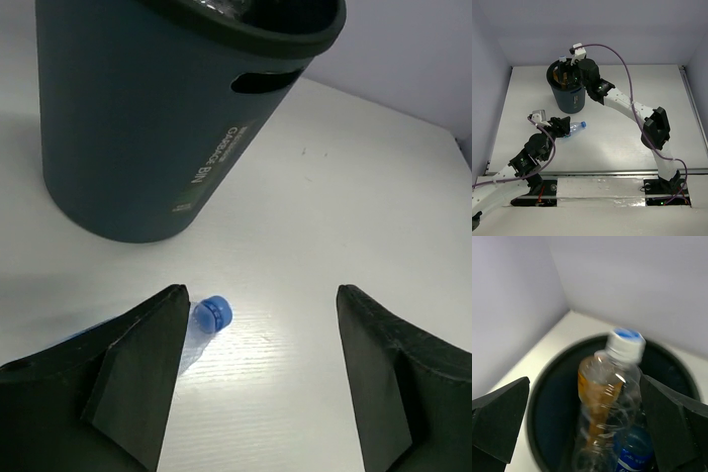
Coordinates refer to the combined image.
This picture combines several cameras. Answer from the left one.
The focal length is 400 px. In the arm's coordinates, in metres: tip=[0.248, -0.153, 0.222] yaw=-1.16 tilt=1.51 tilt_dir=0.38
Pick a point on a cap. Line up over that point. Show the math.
Cap: pixel (214, 313)
Spot straight below the gripper: (141, 413)
Error right in the picture ≈ 0.042 m
Error up in the picture ≈ 0.082 m
Picture right, in the arm's axes = (cos(yaw), sin(yaw)) = (cos(-1.16), sin(-1.16)) = (0.399, -0.917)
Picture up, in the arm's axes = (-sin(yaw), cos(yaw)) = (0.917, 0.399)
Move = error right × picture right + error up × picture up = 0.042 × (0.399, -0.917) + 0.082 × (0.917, 0.399) = (0.092, -0.006) m
Target = tip + move = (0.248, -0.153) + (0.092, -0.006) = (0.340, -0.159) m
Length of the move = √(0.092² + (-0.006)²) = 0.092 m
Lined up already (within 0.02 m)? 0.092 ≥ 0.02, so no
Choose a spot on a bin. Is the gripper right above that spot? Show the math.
Bin: pixel (153, 121)
Spot straight below the gripper: (141, 413)
Error right in the picture ≈ -0.052 m (measured in the arm's xy plane; from this camera angle, the point appears right of the landing spot)
Error up in the picture ≈ 0.132 m
Picture right, in the arm's axes = (cos(yaw), sin(yaw)) = (cos(-1.16), sin(-1.16)) = (0.399, -0.917)
Picture up, in the arm's axes = (-sin(yaw), cos(yaw)) = (0.917, 0.399)
Move = error right × picture right + error up × picture up = -0.052 × (0.399, -0.917) + 0.132 × (0.917, 0.399) = (0.100, 0.100) m
Target = tip + move = (0.248, -0.153) + (0.100, 0.100) = (0.348, -0.053) m
Length of the move = √(0.100² + 0.100²) = 0.141 m
Lined up (within 0.02 m)? 0.141 ≥ 0.02, so no
